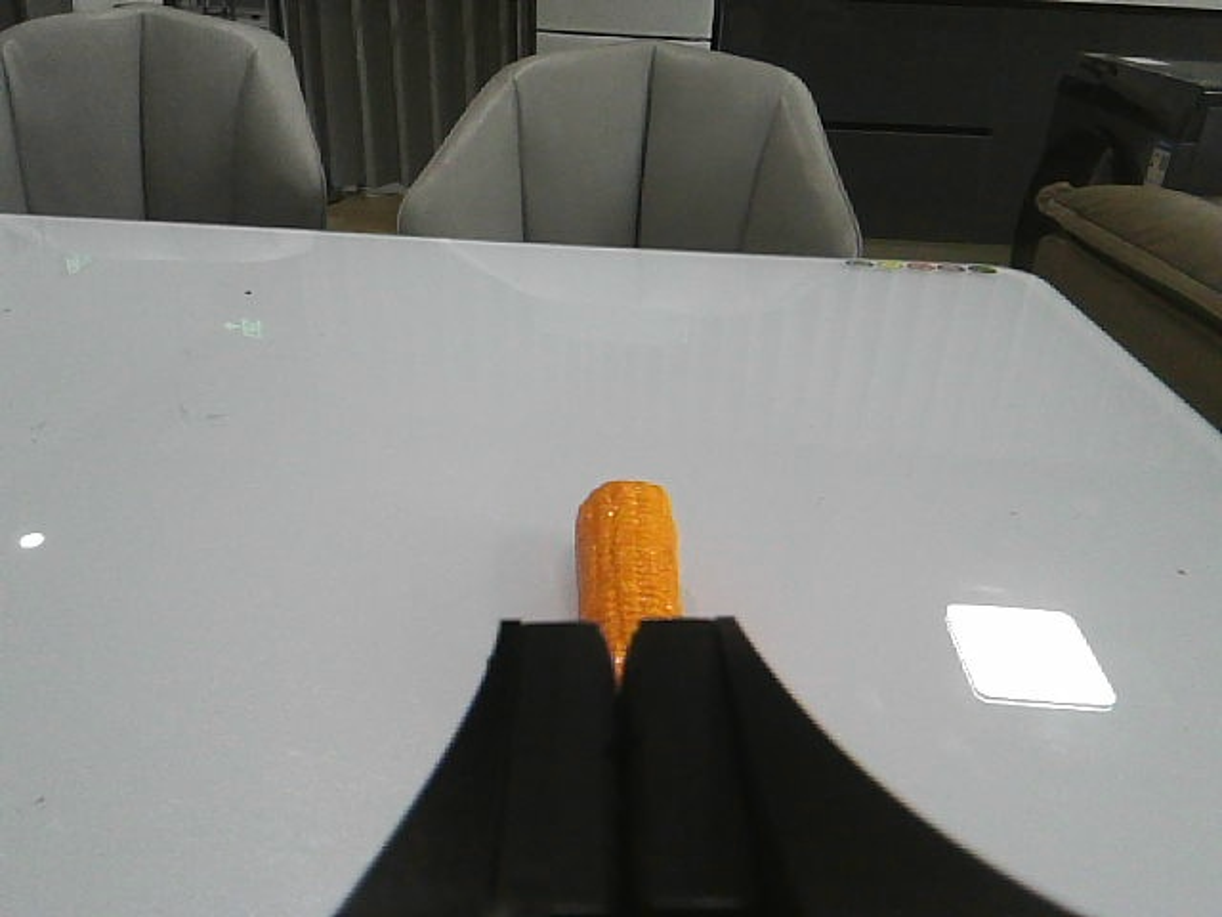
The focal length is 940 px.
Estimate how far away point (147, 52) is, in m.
1.154
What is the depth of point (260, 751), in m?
0.329
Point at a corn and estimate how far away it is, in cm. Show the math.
Location: (629, 545)
Edge pixels: (578, 582), (679, 577)
Size in pixels = sqrt((679 - 578)**2 + (582 - 577)**2) = 101 px
Physical size ~ 3.9 cm
Distance from the camera = focal length * physical size / size in pixels = 940 * 3.9 / 101 = 36.3 cm
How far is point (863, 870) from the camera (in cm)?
7.5
